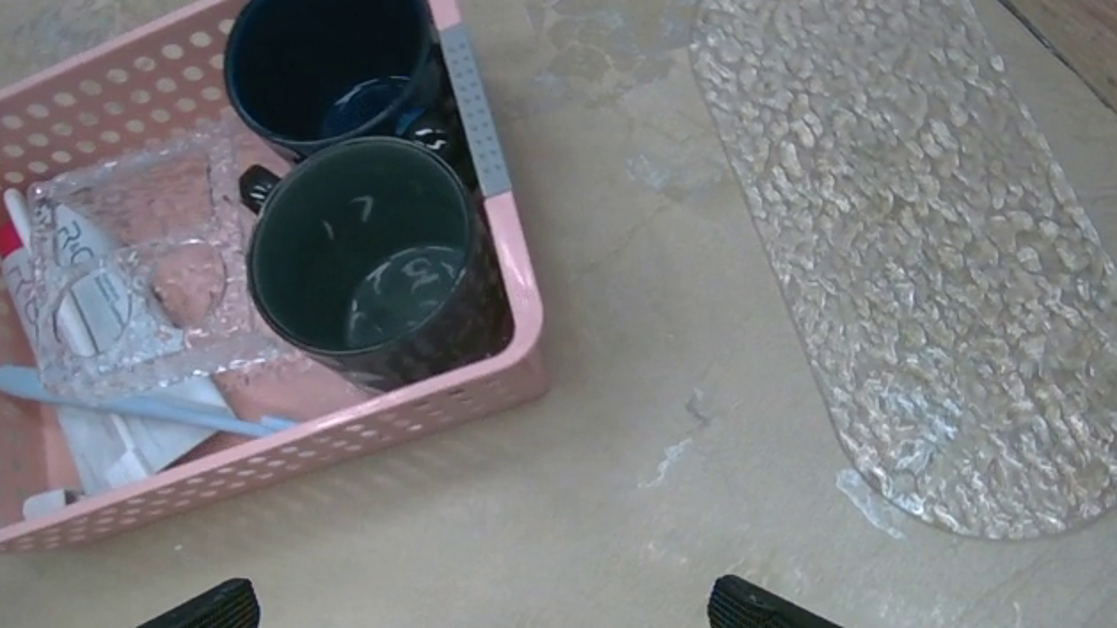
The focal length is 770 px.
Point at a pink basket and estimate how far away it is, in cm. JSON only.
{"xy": [70, 119], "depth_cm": 38.1}
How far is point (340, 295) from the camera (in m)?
0.33
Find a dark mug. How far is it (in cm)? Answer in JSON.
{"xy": [373, 275], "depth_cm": 33.9}
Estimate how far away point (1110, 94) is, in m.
0.31
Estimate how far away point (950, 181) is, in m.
0.32
